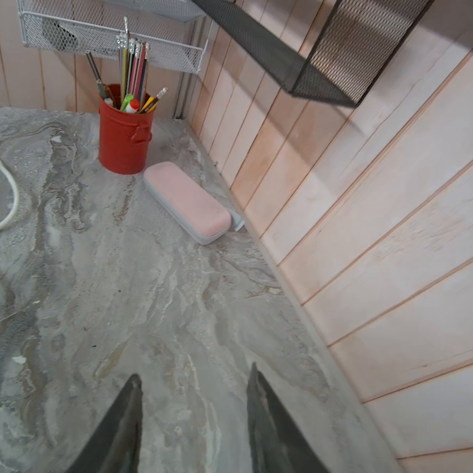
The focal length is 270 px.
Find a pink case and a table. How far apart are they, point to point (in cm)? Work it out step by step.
Pink case: pixel (187, 203), depth ~ 45.0 cm
Table: pixel (141, 269), depth ~ 39.3 cm
Difference in the image plane ~ 11.7 cm
Depth difference = 45.0 - 39.3 = 5.7 cm
Total distance = sqrt(difference in the image plane**2 + depth difference**2) = sqrt(11.7**2 + 5.7**2) = 13.0 cm
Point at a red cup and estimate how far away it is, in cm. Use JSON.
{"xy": [122, 137], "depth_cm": 45.5}
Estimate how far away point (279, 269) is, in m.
0.498
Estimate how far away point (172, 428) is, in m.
0.285
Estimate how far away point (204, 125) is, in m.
0.672
